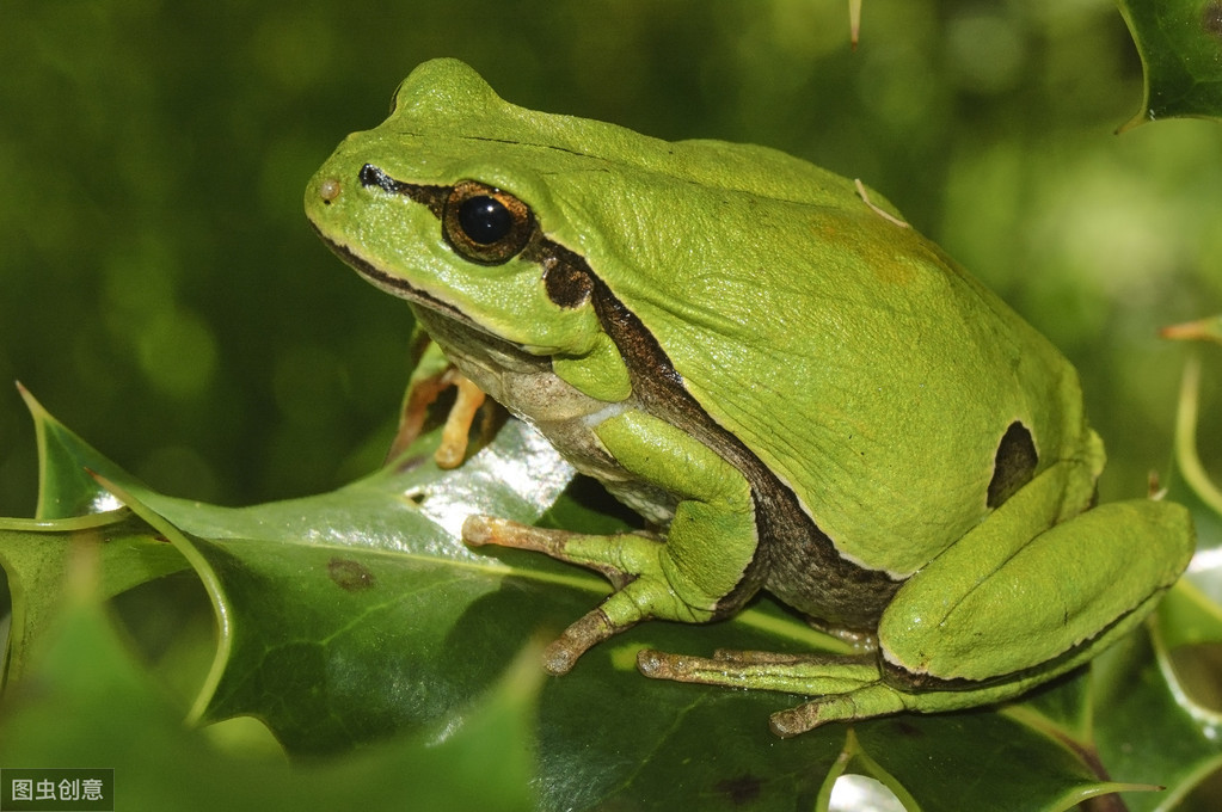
Find the true width of the green tree frog at (x=757, y=401). Measure in millimetres. Number only. Answer: 26
Tell me the actual length of the green tree frog at (x=757, y=401). Measure in millimetres. Number only. Answer: 42
